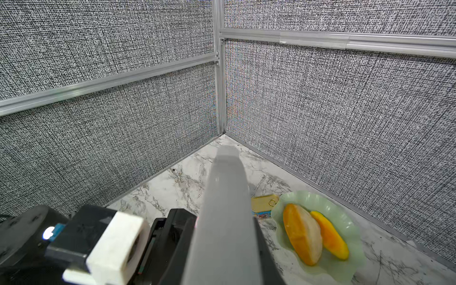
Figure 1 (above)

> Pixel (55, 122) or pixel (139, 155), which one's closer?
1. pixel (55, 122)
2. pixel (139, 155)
1
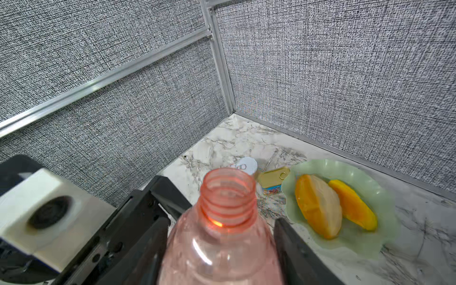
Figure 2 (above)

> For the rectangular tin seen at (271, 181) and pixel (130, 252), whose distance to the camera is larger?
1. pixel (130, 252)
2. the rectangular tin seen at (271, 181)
2
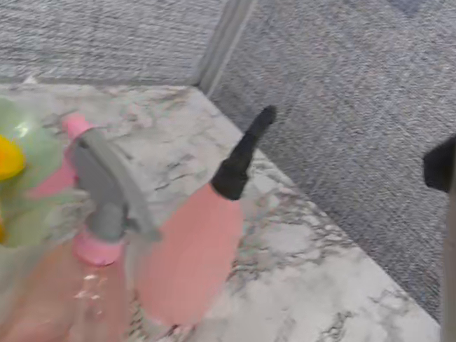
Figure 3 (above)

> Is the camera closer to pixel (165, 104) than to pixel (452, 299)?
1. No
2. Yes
1
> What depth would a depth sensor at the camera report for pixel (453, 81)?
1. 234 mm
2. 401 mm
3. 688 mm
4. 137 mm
3
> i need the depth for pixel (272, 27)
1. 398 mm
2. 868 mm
2
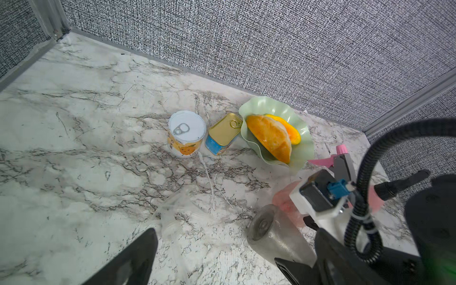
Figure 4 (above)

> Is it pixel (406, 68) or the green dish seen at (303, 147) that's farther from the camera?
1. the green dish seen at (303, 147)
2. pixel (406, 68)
2
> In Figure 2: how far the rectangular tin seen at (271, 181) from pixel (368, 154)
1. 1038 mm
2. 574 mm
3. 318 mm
3
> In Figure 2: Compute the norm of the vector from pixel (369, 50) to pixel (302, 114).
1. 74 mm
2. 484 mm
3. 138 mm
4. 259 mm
4
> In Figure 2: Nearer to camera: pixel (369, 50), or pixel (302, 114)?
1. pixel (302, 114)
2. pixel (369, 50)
2
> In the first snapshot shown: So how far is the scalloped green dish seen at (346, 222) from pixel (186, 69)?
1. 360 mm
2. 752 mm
2
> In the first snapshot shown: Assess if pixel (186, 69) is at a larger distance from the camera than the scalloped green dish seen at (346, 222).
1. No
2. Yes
2
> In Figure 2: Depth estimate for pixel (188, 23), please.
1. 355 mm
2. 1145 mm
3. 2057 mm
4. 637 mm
4
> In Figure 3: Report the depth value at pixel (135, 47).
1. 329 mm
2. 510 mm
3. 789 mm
3
